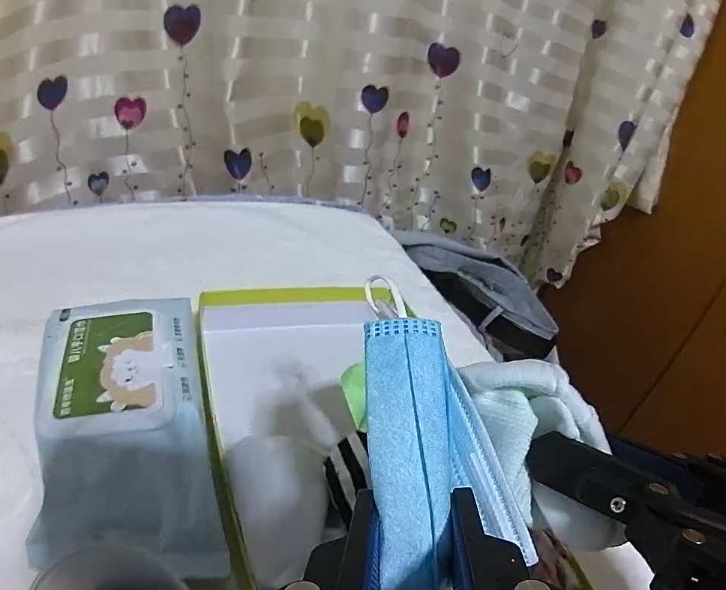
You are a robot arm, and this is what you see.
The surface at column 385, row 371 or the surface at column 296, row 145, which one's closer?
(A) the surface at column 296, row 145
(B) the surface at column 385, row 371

B

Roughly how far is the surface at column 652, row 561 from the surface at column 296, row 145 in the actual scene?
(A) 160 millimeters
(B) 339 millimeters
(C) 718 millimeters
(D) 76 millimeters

C

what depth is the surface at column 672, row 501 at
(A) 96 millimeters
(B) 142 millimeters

A

